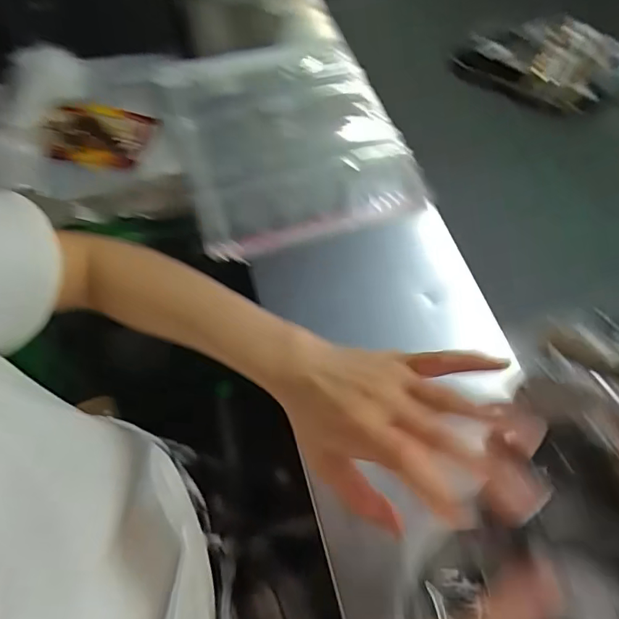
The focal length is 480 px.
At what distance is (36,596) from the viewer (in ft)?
0.895

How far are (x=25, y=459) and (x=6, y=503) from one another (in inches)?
1.09

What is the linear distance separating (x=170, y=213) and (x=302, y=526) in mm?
435

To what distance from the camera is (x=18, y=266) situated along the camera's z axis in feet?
1.005

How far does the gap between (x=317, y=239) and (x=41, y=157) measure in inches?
16.29

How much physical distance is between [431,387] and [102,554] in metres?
0.256

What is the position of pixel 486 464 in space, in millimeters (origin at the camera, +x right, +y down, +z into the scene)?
(83, 72, 225)

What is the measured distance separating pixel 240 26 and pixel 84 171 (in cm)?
51.3

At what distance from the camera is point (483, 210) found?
0.977 meters

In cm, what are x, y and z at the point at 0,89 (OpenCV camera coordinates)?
(-51.5, -36.7, 79.1)

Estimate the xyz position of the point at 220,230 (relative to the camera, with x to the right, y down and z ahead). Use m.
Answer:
(-0.108, -0.097, 0.581)

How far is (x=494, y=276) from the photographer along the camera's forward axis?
1.102 m

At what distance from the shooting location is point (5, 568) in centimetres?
26.0

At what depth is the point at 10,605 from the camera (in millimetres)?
256

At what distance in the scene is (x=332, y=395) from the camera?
0.897 feet

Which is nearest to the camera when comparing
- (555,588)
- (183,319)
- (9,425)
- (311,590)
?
(555,588)

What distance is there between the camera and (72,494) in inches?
12.65

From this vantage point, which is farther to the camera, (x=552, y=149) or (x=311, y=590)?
(x=552, y=149)

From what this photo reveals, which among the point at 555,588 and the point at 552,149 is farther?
the point at 552,149

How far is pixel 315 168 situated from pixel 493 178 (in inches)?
17.89

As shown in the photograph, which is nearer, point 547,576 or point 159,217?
point 547,576

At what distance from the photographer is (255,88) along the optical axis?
711mm

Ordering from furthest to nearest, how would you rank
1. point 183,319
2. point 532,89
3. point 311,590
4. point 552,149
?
point 552,149 > point 532,89 > point 311,590 > point 183,319
